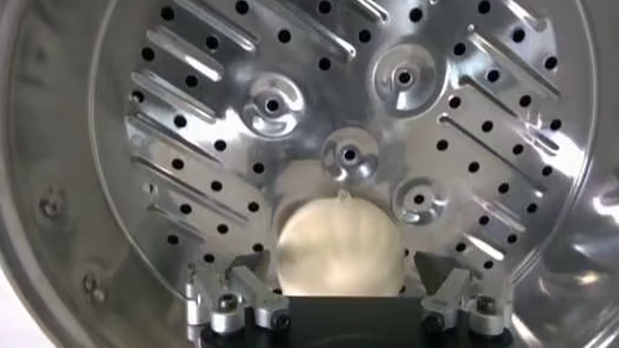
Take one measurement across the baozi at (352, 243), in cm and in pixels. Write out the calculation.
Actual size ~ 7.8 cm
Edges: (277, 243), (403, 243)
Size in pixels = 403 - 277 = 126 px
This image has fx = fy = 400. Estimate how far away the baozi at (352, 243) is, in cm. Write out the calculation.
Distance from the camera = focal length * actual size / size in pixels = 400 * 7.8 / 126 = 24.8 cm
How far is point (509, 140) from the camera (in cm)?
22.5
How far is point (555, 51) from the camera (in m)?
0.208
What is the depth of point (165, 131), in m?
0.216
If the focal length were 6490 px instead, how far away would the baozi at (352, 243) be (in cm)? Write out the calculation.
Distance from the camera = focal length * actual size / size in pixels = 6490 * 7.8 / 126 = 401.8 cm
